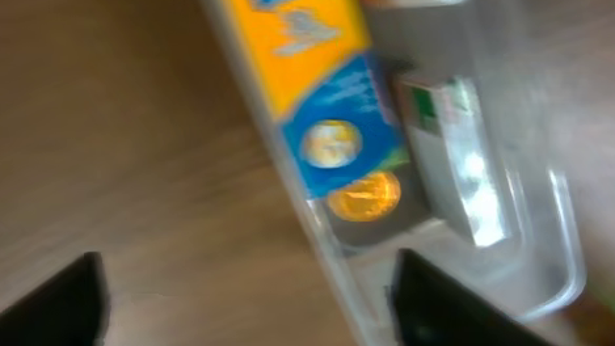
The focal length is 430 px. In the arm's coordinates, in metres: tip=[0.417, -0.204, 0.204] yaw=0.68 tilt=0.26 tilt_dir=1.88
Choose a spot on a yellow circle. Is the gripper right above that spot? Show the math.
Yellow circle: at (363, 201)
Where the gripper would land: (223, 107)
Gap right in the picture ~ 0.088 m
Gap up in the picture ~ -0.053 m
Picture right, in the arm's axes = (cos(yaw), sin(yaw)) = (cos(0.68), sin(0.68)) = (0.778, 0.629)
Picture up, in the arm's axes = (-sin(yaw), cos(yaw)) = (-0.629, 0.778)
Move = gap right * picture right + gap up * picture up = 0.088 * (0.778, 0.629) + (-0.053) * (-0.629, 0.778) = (0.102, 0.014) m
Goal = tip + move = (0.417, -0.204) + (0.102, 0.014) = (0.519, -0.190) m
Length of the move = sqrt(0.102**2 + 0.014**2) = 0.103 m
Lined up (within 0.02 m)? 0.103 >= 0.02, so no
